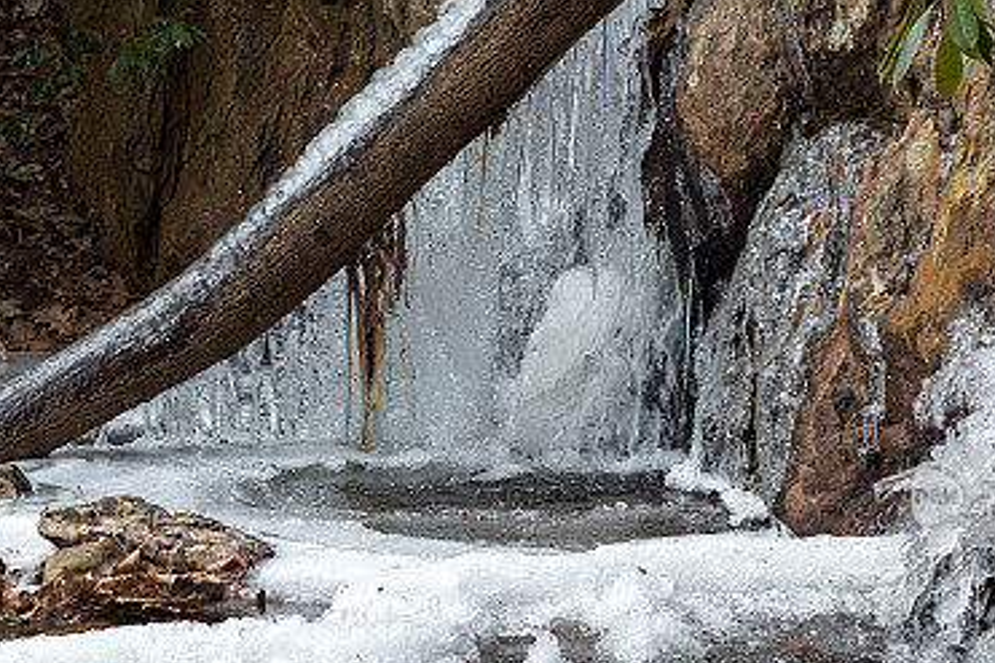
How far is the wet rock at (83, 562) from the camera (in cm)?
410.2
